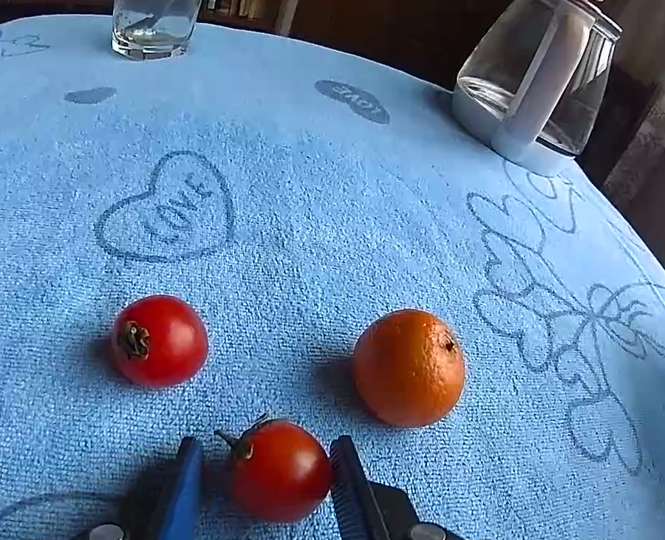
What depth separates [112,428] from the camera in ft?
0.363

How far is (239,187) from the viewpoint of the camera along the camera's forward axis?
0.710 ft

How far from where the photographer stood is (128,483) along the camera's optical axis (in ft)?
0.333

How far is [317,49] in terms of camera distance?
0.457 m

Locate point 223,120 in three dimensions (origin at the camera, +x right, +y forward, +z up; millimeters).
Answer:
(-64, 262, 93)

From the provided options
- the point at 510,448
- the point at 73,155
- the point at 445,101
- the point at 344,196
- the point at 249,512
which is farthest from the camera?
the point at 445,101

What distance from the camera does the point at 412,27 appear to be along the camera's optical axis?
164.2cm

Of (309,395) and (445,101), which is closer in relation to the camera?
(309,395)

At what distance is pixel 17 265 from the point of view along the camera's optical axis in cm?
13.7

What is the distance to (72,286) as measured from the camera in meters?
0.141

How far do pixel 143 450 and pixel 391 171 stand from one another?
0.737ft

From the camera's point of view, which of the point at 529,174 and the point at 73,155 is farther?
the point at 529,174

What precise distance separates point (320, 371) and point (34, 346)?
0.097 meters

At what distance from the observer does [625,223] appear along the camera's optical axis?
44.2cm

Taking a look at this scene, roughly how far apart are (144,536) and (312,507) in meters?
0.050

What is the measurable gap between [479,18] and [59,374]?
6.360ft

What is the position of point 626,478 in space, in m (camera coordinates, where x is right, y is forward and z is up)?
(0.147, 0.169, -0.092)

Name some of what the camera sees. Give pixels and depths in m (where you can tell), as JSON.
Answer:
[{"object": "small red tomato", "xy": [281, 474], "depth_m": 0.102}, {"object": "glass jug", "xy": [538, 75]}, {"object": "drinking glass", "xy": [154, 16]}, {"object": "orange", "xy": [408, 367], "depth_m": 0.136}]
